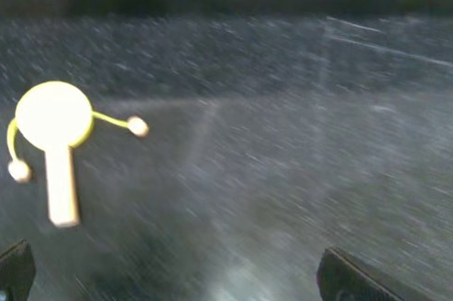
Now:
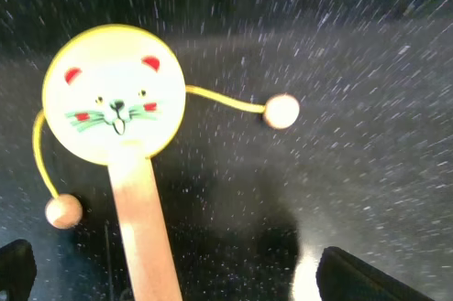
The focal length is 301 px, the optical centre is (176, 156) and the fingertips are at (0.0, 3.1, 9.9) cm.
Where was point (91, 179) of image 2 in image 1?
[36, 161]
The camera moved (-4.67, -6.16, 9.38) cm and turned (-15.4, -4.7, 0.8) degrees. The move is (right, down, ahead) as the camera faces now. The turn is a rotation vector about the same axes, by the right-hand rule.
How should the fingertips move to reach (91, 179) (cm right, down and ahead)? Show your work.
In image 1: (36, 161)
Lens distortion: small
With the camera's turn undone = (36, 161) rotated by (15.4, 4.7, -0.8) degrees = (61, 81)
Disparity in y = 81 − 179 = -98 px
Pixels from centre = 81 − 156 = -75 px
Depth = (focal length × move down − pixels from centre × move ahead) ÷ disparity = (301 × (-6.16) − (-75) × 9.38) ÷ (-98) = (-1854.16 − (-703.5)) ÷ (-98) = -1150.66 ÷ (-98) = 11.7 cm
Right of the camera = (x − centre x) × depth ÷ focal length = (91 − 176) × 11.7 ÷ 301 = -3.3 cm
Down from the camera = (y − centre y) × depth ÷ focal length = (179 − 156) × 11.7 ÷ 301 = 0.9 cm
From the fingertips = (right, down, depth) − fingertips = (-3.3, 0.9, 11.7) − (0.0, 3.1, 9.9) = (-3.3, -2.2, 1.8) cm
If I closed now, would that point be between the fingertips? no
